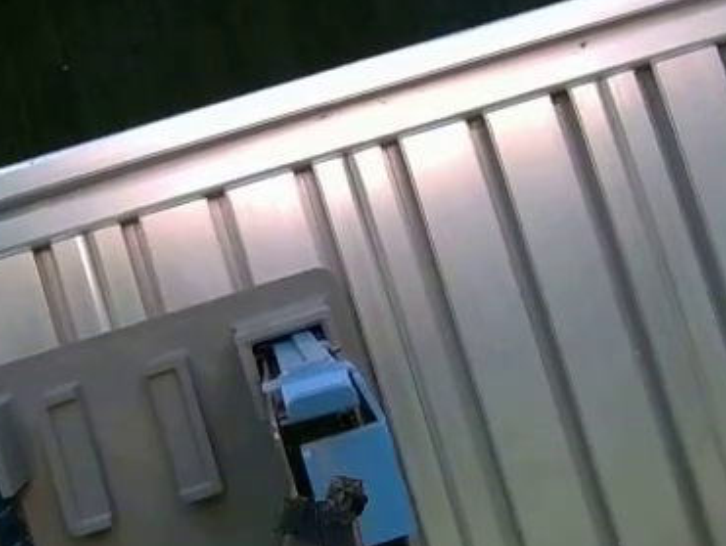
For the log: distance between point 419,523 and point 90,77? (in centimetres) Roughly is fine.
92 cm

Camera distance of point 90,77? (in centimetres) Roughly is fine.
107 cm

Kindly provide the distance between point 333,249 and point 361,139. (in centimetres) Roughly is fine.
5 cm

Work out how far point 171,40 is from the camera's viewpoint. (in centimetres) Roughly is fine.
108 cm

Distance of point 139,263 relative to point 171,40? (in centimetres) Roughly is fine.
85 cm

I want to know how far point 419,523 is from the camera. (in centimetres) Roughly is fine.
35 cm

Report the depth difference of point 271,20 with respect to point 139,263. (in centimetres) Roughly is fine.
77 cm

